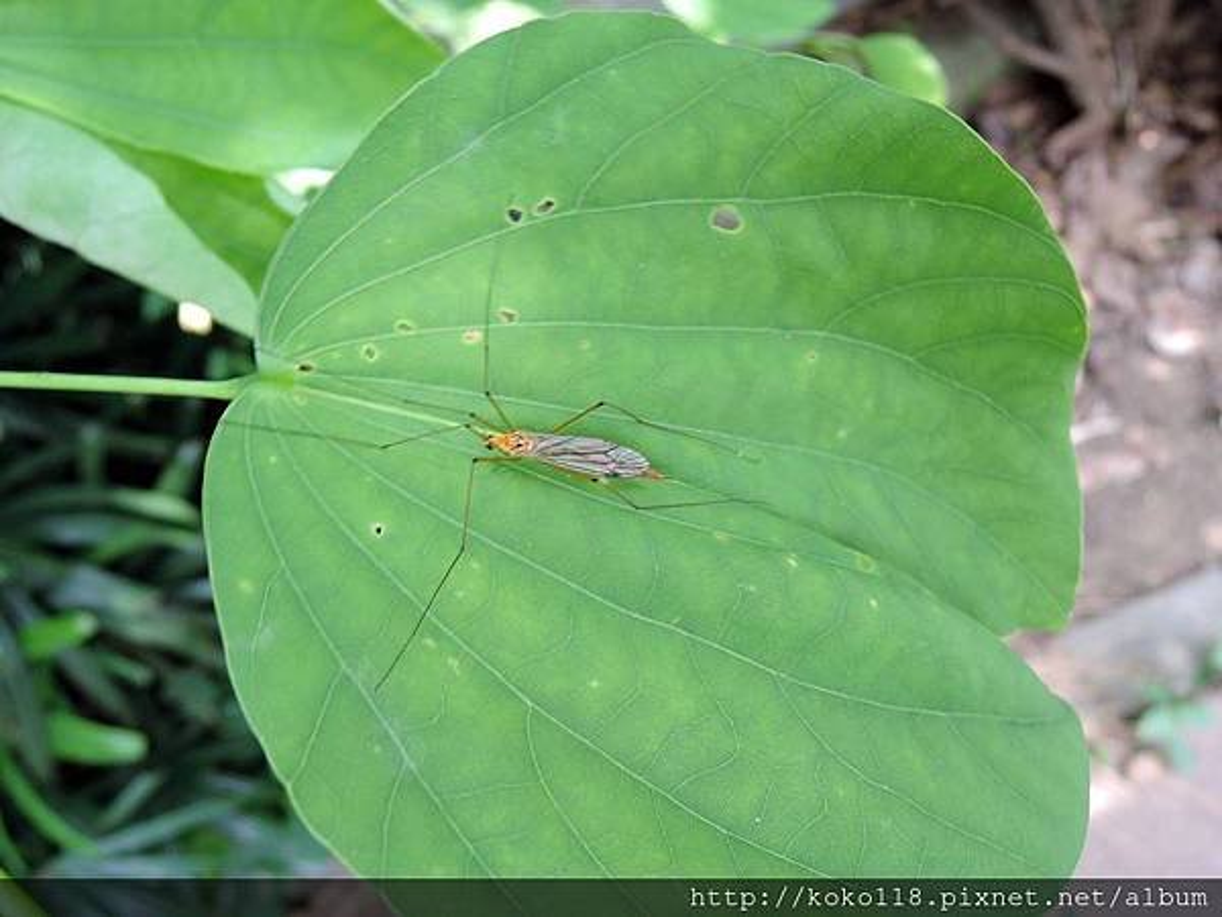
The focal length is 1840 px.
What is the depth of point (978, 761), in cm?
15.8
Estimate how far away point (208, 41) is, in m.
0.172
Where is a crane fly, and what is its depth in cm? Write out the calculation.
Pixel: (528, 449)
Edge pixels: (239, 424), (736, 453)
Span in pixels = sqrt((736 - 239)^2 + (453 - 424)^2) = 498 px
Physical span ≈ 4.3 cm
Depth = focal length * physical span / span in pixels = 1840 * 4.3 / 498 = 15.9 cm
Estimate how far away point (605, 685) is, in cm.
15.0
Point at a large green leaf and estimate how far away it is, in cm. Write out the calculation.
Pixel: (607, 608)
Edge pixels: (314, 204), (1084, 816)
Span in pixels = sqrt((1084 - 314)^2 + (816 - 204)^2) = 984 px
Physical span ≈ 8.3 cm
Depth = focal length * physical span / span in pixels = 1840 * 8.3 / 984 = 15.5 cm
